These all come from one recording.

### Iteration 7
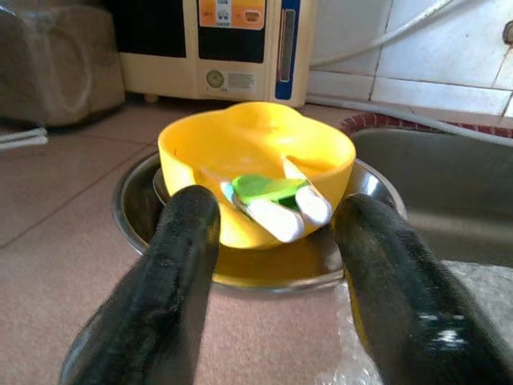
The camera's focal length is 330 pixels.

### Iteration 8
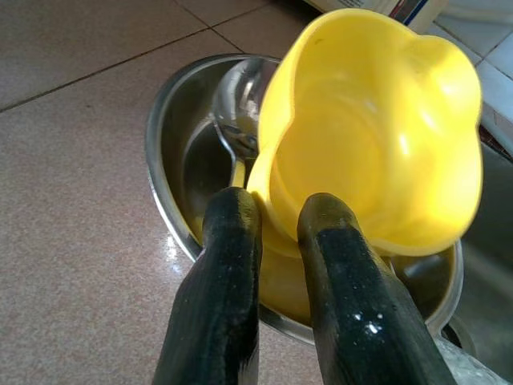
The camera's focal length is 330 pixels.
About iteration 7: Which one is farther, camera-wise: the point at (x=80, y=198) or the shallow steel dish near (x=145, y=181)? the point at (x=80, y=198)
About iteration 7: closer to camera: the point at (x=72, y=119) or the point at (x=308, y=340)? the point at (x=308, y=340)
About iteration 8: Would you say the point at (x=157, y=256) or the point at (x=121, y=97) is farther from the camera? the point at (x=121, y=97)
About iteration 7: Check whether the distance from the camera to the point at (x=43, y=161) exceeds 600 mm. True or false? false
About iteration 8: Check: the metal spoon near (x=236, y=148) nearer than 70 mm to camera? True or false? false
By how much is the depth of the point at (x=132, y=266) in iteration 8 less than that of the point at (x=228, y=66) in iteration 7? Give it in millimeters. 223 mm
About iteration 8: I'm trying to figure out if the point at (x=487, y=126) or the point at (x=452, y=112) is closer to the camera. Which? the point at (x=452, y=112)
